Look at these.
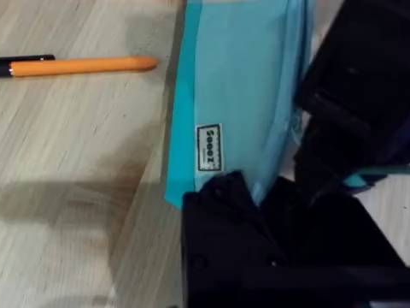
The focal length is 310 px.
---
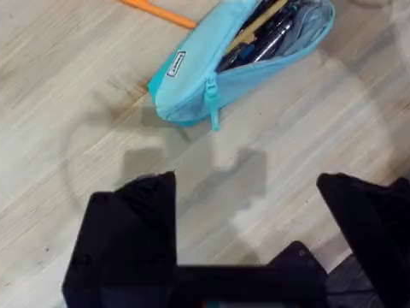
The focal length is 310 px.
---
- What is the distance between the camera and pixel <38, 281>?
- ~390 mm.
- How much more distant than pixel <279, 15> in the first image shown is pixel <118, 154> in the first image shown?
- ~56 mm.
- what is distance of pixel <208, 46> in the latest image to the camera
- ~332 mm.
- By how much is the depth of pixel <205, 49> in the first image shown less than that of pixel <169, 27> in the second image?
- 189 mm.
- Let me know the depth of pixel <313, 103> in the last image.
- ~445 mm.
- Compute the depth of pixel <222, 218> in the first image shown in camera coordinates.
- ~146 mm.
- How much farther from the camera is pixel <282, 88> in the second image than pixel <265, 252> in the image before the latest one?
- 305 mm.
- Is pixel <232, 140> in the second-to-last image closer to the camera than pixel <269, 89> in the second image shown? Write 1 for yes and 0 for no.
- 1
